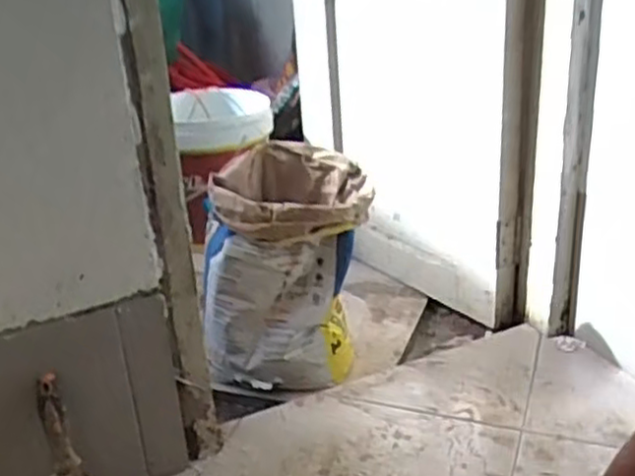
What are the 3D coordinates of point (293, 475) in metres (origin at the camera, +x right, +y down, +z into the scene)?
(-0.033, 0.333, 1.051)

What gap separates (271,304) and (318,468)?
29.5cm

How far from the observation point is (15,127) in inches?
32.88

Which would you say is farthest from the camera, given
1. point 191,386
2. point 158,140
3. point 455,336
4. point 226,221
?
point 455,336

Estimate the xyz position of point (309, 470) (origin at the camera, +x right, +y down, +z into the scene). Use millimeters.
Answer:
(-11, 326, 1051)

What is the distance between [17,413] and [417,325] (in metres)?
0.867

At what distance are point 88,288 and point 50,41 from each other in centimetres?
29.5

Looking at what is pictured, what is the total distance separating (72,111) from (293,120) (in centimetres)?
140.5

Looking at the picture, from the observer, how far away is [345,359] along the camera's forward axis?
1.344 m

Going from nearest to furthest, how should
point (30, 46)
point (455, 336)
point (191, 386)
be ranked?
point (30, 46)
point (191, 386)
point (455, 336)

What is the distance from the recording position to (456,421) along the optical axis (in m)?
1.139

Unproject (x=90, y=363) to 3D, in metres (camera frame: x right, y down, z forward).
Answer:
(-0.288, 0.159, 0.954)

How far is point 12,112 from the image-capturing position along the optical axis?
0.829m

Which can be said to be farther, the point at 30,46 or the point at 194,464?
the point at 194,464

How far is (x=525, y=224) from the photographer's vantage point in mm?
1399

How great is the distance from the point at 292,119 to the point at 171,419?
133.8cm

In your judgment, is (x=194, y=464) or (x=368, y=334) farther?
(x=368, y=334)

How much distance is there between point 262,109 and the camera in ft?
6.614

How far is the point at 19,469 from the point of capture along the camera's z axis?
0.933m

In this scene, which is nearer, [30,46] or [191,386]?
[30,46]

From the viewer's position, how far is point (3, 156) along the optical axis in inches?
33.09

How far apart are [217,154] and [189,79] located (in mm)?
1072

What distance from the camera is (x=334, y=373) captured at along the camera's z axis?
132.1 centimetres
